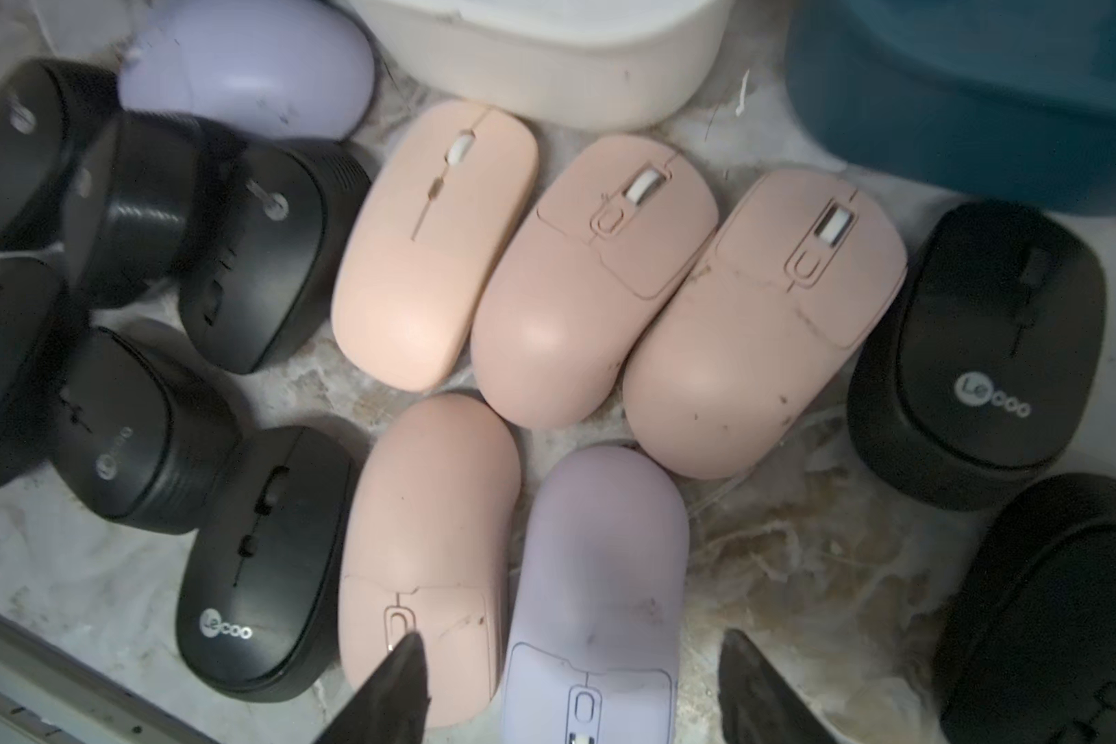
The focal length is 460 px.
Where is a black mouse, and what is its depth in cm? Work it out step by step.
Position in the image: (975, 370)
Edges: (906, 493), (1065, 229)
Span in the image = sqrt((1065 - 906)**2 + (493 - 229)**2) = 308 px
Physical span ~ 9.5 cm
Depth = focal length * physical span / span in the image = 460 * 9.5 / 308 = 14.2 cm
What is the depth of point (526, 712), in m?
0.146
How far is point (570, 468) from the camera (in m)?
0.167
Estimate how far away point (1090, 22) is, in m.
0.164
